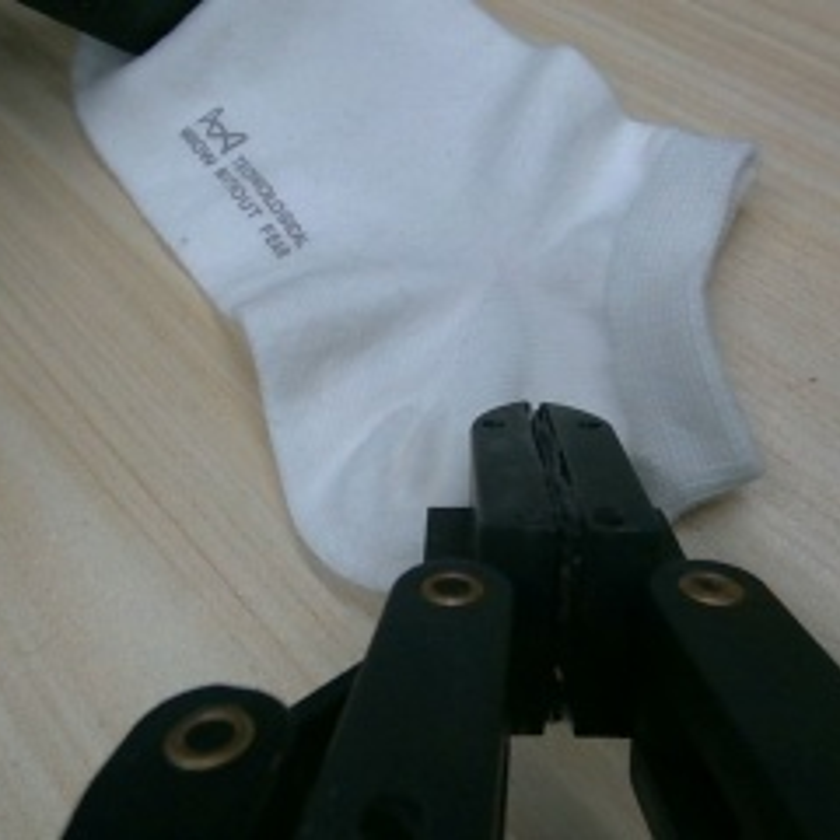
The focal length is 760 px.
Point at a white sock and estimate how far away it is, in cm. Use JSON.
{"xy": [446, 232], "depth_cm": 12.5}
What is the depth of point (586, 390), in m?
0.102
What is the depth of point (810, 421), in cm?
11.5
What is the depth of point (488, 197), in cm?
12.7
